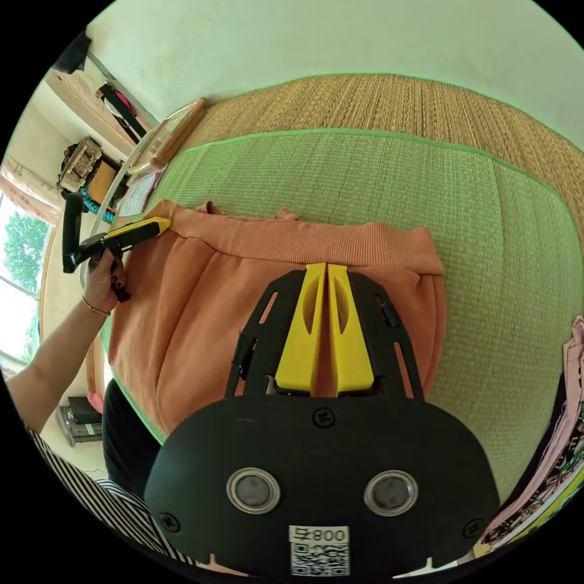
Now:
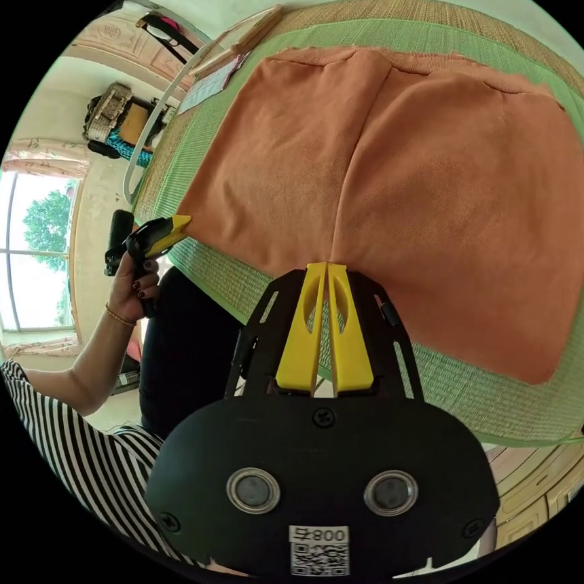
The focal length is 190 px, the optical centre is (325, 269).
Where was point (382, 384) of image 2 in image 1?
on the gripper
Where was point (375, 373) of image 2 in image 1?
on the gripper
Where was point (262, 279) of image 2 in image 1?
[159, 416]
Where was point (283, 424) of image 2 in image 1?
on the gripper
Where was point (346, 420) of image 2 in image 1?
on the gripper
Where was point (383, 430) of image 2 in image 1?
on the gripper
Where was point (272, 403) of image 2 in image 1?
on the gripper
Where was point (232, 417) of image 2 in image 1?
on the gripper
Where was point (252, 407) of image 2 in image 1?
on the gripper
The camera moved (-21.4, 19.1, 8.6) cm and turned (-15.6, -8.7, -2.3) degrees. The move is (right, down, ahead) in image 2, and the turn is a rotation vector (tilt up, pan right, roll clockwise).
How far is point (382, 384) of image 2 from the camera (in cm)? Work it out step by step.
In image 1: it moves with the camera, so can't triangulate
Depth by eye ≈ 5.8 cm
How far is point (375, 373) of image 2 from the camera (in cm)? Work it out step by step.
In image 1: it moves with the camera, so can't triangulate
Depth by eye ≈ 6.2 cm
